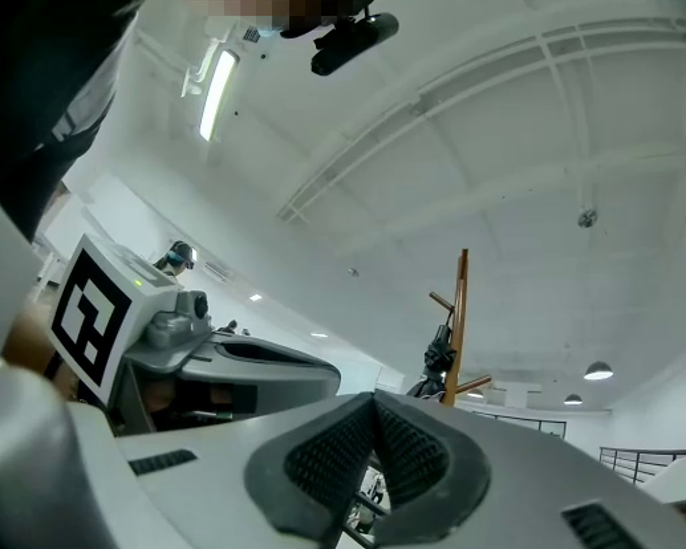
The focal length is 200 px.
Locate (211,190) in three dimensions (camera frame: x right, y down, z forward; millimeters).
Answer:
(-2353, -1509, 3222)

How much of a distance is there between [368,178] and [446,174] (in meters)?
1.03

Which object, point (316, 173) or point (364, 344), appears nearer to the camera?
point (316, 173)

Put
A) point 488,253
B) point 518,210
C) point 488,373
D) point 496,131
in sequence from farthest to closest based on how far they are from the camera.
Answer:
point 488,373 > point 488,253 > point 518,210 > point 496,131

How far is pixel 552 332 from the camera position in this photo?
2.88m

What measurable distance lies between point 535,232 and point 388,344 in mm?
3984

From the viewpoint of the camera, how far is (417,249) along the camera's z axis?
10.650 feet

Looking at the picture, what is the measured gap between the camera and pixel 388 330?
4775 millimetres

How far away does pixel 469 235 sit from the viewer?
8.372 feet

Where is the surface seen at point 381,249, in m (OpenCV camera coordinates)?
(0.700, -0.459, 3.634)

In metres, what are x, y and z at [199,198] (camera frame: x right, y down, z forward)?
(-2.538, -1.360, 3.150)

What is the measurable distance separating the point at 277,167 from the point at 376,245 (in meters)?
2.08

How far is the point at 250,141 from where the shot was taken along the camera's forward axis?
2.62 metres

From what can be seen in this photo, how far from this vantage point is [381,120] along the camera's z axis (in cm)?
167.2

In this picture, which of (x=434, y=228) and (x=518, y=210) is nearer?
(x=518, y=210)

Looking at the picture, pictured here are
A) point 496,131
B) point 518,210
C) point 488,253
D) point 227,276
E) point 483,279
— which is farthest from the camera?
point 227,276

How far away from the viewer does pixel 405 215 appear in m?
2.84

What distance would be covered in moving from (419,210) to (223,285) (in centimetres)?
774.4

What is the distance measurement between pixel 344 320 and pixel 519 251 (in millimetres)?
3548

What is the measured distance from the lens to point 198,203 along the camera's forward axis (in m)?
3.14

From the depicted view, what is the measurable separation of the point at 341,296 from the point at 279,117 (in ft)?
10.88

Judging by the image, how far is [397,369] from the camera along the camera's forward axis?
4.97 metres
